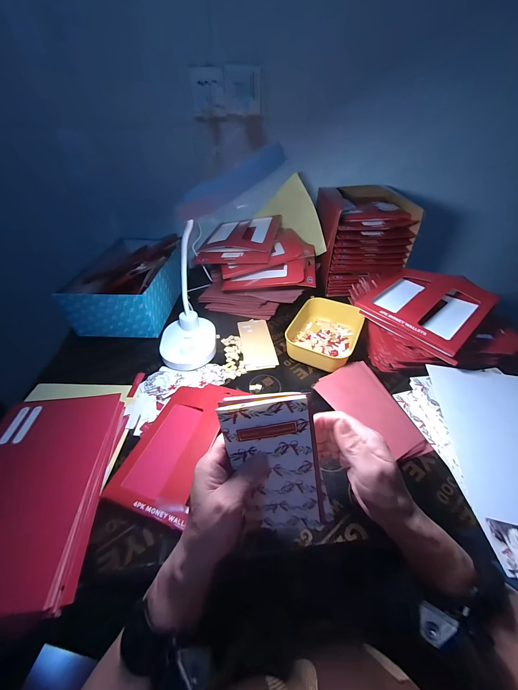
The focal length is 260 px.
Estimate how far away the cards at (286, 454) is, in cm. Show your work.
Opposite edges: (261, 394), (290, 534)
Real size ≈ 15.0 cm
Size in the image = √((290 − 261)² + (534 − 394)²) = 143 px
Distance from the camera = focal length × real size ÷ size in the image = 260 × 15.0 ÷ 143 = 27.3 cm
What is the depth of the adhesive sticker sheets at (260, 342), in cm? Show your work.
Opposite edges: (254, 320), (261, 370)
Real size ≈ 11.6 cm
Size in the image = √((261 − 254)² + (370 − 320)²) = 50 px
Distance from the camera = focal length × real size ÷ size in the image = 260 × 11.6 ÷ 50 = 60.3 cm
